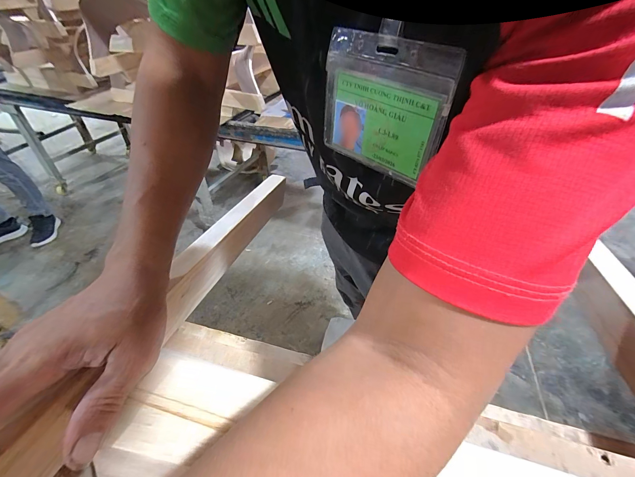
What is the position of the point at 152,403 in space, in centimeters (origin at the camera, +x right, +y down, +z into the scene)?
(-12.4, 12.4, 21.0)

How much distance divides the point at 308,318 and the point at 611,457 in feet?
3.700

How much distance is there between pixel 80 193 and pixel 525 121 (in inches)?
111.62

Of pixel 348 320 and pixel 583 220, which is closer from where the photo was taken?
pixel 583 220

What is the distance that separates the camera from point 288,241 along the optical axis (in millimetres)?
1707

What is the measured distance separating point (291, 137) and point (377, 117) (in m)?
1.064

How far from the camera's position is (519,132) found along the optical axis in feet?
0.362

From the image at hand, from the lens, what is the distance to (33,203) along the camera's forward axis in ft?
5.611

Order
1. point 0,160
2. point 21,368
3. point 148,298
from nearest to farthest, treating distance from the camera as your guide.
point 21,368, point 148,298, point 0,160

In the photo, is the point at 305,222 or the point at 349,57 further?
the point at 305,222

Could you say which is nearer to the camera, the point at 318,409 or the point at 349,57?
the point at 318,409

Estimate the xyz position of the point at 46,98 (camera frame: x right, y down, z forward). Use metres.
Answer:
(-1.631, -0.842, 1.683)

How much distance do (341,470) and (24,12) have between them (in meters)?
2.160

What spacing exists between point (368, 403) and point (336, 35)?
0.734ft

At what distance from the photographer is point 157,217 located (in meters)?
0.266

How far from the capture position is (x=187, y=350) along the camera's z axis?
0.293m

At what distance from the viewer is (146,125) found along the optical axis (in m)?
0.282

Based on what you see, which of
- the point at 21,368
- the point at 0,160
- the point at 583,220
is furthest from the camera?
the point at 0,160

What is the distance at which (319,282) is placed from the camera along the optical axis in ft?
4.842

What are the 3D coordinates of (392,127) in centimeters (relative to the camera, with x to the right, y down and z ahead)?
(5.1, -7.5, 18.9)

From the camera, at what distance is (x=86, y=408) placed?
0.185m

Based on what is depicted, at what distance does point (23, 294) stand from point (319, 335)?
1620 millimetres

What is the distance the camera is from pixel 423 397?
120mm
